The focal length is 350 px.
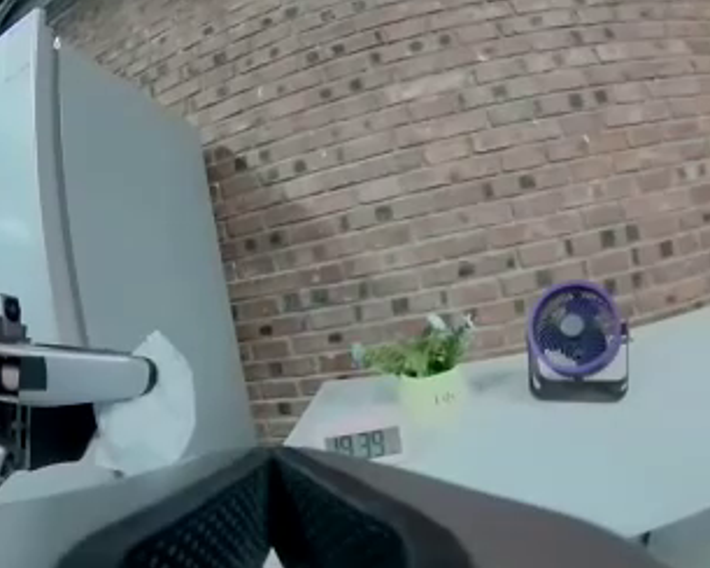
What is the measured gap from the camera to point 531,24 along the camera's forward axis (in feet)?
2.611

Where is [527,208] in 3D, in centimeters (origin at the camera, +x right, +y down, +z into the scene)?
(42.5, -18.0, 84.2)

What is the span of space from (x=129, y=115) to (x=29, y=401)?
617 millimetres

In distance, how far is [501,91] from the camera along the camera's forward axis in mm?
823

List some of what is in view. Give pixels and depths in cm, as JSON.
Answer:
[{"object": "small purple fan", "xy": [578, 336], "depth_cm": 54.2}, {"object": "potted plant", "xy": [429, 366], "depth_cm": 63.5}]

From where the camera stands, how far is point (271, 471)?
3.82 inches

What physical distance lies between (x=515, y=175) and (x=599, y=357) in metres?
0.499

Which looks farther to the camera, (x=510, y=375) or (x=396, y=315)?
(x=396, y=315)

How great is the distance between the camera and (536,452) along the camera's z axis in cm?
45.1

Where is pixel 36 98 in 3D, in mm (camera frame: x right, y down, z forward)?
(-415, -256, 314)

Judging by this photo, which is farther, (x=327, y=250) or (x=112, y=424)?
(x=327, y=250)

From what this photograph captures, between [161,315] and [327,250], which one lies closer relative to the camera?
[161,315]

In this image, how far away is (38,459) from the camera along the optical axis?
16.2cm

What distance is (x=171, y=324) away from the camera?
1.925 ft

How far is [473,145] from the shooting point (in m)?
0.843

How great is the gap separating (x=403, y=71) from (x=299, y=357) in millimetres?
804

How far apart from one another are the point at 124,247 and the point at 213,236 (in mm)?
352

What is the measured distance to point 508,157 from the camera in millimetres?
837
